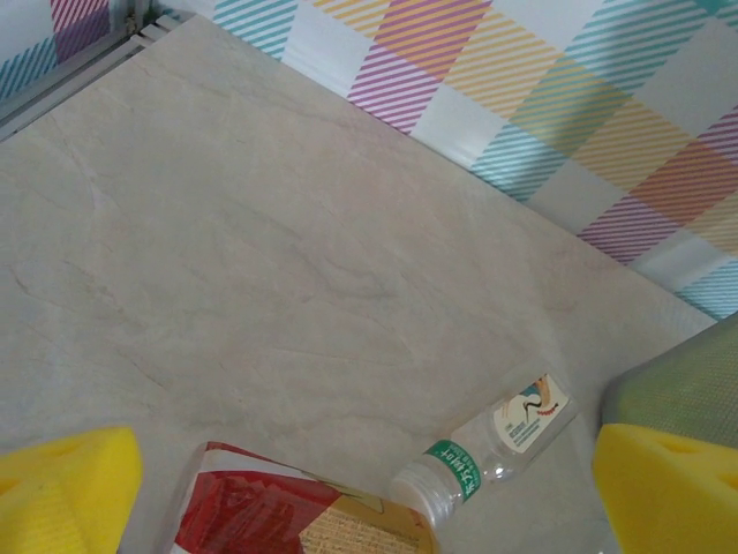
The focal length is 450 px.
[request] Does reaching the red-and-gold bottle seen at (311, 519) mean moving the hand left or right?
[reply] Left.
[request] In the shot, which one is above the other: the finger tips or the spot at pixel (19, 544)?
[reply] The finger tips.
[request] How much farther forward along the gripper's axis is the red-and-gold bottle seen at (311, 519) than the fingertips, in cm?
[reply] About 8 cm.
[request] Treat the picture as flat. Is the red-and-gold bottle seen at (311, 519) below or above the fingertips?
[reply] Below.
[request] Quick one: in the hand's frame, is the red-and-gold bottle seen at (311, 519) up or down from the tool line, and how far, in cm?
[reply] Down 13 cm.
